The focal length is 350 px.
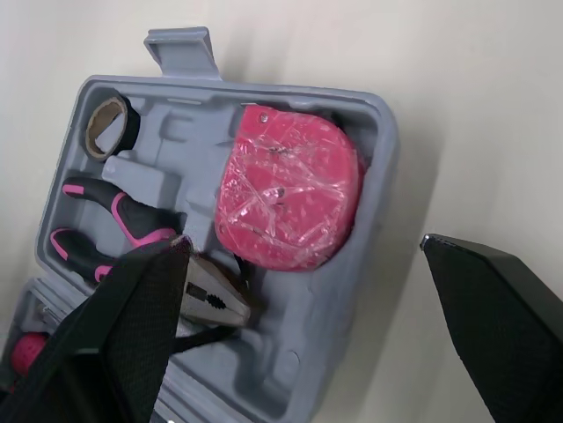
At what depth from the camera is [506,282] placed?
68 mm

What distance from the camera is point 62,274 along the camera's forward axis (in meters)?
0.200

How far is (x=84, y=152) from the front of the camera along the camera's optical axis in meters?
0.211

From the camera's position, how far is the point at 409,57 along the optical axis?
0.126m

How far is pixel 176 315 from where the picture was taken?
0.294 ft

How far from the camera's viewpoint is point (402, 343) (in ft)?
0.374

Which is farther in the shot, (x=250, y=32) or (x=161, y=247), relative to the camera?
(x=250, y=32)

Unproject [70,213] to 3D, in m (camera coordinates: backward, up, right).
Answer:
(-0.212, 0.002, -0.134)

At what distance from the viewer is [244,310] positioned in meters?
0.131

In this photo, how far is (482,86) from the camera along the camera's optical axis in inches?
4.46

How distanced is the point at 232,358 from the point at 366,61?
0.128m

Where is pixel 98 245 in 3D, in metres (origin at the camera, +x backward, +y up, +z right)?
(-0.196, -0.016, -0.107)

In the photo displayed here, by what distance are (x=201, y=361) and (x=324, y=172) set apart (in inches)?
3.64

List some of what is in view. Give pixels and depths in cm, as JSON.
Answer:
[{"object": "tool case", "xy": [377, 131], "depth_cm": 11.3}]

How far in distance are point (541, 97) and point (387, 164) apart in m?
0.051

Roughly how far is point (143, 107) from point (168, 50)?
0.045 metres

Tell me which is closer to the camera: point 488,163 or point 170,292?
point 170,292

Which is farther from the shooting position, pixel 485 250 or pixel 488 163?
pixel 488 163
